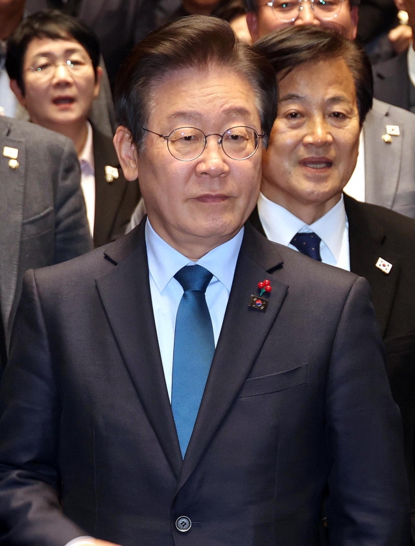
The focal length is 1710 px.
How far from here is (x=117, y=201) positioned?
7016mm

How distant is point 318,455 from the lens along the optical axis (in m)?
3.82

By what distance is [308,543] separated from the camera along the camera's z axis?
148 inches

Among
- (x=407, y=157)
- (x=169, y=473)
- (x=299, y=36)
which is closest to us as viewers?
(x=169, y=473)

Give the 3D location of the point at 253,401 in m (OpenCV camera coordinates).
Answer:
(0.10, 0.27, 3.66)

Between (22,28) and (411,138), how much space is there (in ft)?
6.05

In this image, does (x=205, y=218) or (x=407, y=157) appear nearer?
(x=205, y=218)

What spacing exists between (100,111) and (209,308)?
444 cm

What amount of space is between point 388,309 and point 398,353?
0.56ft

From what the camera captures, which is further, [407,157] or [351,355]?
[407,157]

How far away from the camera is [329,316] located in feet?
12.4

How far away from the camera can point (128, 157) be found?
4.32 m

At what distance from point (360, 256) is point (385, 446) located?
162cm

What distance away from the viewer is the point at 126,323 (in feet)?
12.5

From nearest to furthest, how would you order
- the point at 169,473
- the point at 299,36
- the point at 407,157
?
the point at 169,473 < the point at 299,36 < the point at 407,157

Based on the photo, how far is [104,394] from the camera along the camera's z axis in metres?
3.69

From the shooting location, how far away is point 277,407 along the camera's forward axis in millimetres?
3654

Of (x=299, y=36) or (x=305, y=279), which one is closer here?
(x=305, y=279)

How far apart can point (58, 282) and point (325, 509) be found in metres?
0.81

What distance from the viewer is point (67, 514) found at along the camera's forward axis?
385 cm

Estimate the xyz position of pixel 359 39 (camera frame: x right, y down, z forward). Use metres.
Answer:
(0.75, -1.15, 8.45)

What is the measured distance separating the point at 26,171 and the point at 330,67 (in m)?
0.99

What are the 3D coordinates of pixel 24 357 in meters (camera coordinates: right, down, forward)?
(-0.41, 0.19, 3.81)
